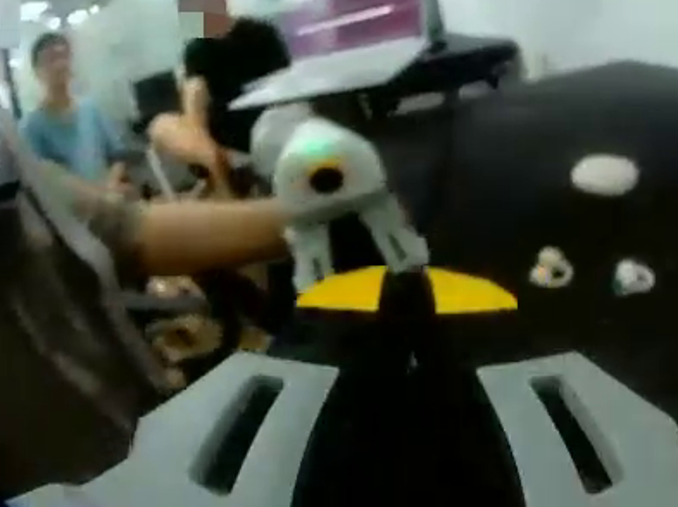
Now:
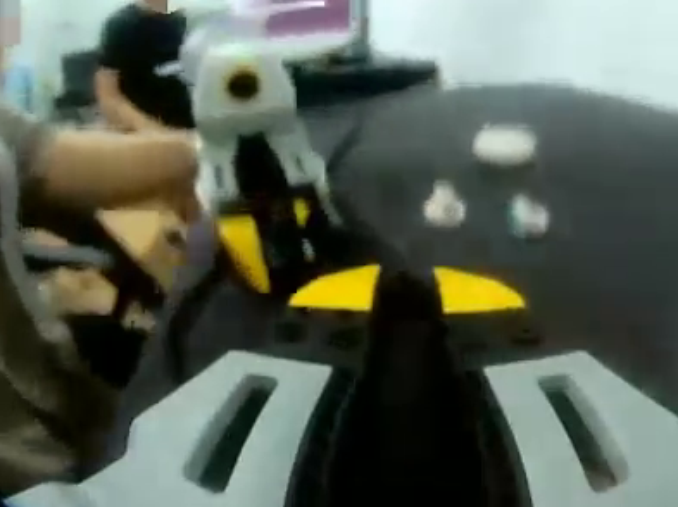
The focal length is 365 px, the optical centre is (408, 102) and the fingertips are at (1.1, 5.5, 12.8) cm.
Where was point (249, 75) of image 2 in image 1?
[332, 170]
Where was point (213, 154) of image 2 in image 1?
[306, 246]
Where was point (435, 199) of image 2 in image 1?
[542, 262]
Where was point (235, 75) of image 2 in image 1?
[317, 171]
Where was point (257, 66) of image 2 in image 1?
[339, 163]
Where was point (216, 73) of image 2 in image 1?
[297, 171]
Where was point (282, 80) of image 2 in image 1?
[367, 168]
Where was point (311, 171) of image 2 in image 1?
[411, 253]
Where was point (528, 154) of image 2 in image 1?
[630, 185]
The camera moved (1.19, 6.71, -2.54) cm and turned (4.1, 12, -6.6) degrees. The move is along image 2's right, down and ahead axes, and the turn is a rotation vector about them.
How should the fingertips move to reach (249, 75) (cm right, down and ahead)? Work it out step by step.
Same point in image 1: (332, 170)
Lens distortion: small
Corrected for the turn = (332, 170) rotated by (-4.1, -12, 6.6) degrees = (236, 189)
Shift in y = 189 - 75 = 114 px
Pixels from centre = 189 - 102 = 87 px
Depth = (focal length · move down - pixels from centre · move ahead) / shift = (365 · 6.71 - 87 · (-2.54)) / 114 = (2449.15 - (-220.98)) / 114 = 2670.13 / 114 = 23.4 cm
Right of the camera ≈ -10.9 cm
Down from the camera ≈ -1.9 cm
From the fingertips = (right, down, depth) - fingertips = (-10.9, -1.9, 23.4) - (1.1, 5.5, 12.8) = (-12.0, -7.4, 10.6) cm
Between the fingers? no
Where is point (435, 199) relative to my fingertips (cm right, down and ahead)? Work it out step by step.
Same point in image 1: (542, 262)
Lens distortion: too large to triangulate
Estimated depth ≈ 25.5 cm
Right of the camera ≈ 2.0 cm
Down from the camera ≈ 6.9 cm
From the fingertips = (right, down, depth) - fingertips = (2.0, 6.9, 25.5) - (1.1, 5.5, 12.8) = (0.9, 1.4, 12.7) cm
Between the fingers? no
